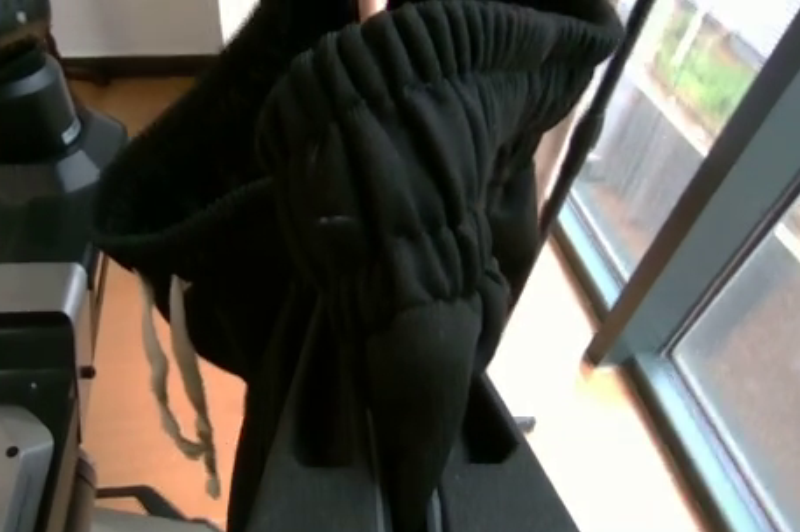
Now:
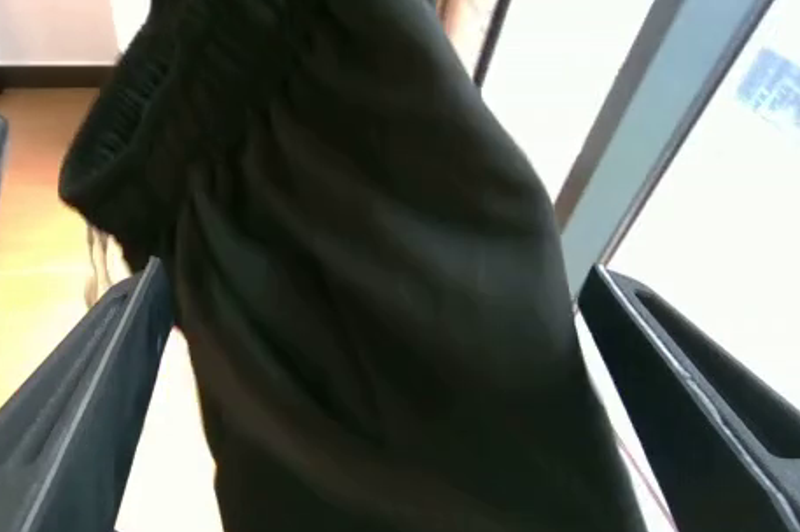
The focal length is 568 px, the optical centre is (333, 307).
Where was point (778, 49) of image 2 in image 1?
out of view
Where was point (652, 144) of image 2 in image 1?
out of view
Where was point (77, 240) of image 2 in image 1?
hidden
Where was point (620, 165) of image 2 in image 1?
[761, 163]
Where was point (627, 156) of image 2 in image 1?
[771, 153]
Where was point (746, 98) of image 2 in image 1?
out of view
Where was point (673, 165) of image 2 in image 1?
out of view
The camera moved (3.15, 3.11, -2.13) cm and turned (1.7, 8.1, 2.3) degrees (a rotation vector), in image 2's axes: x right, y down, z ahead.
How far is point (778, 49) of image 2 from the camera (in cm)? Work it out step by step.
Same point in image 1: out of view, so can't triangulate
Depth by eye ~ 90.2 cm
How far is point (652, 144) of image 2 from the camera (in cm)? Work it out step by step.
Same point in image 1: out of view, so can't triangulate
Depth by eye ~ 109.2 cm
